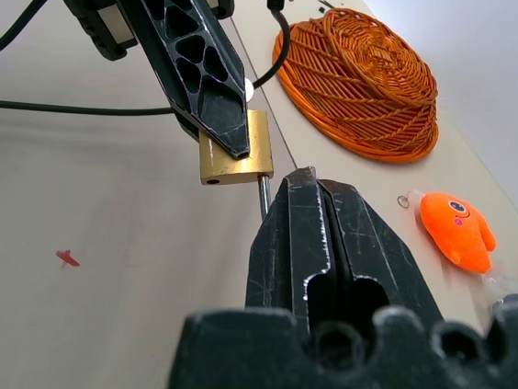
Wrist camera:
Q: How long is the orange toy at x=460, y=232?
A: I'd put the orange toy at x=460, y=232 at 10.1 centimetres.
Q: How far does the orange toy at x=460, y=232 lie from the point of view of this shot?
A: The camera is 39.5 centimetres from the orange toy at x=460, y=232.
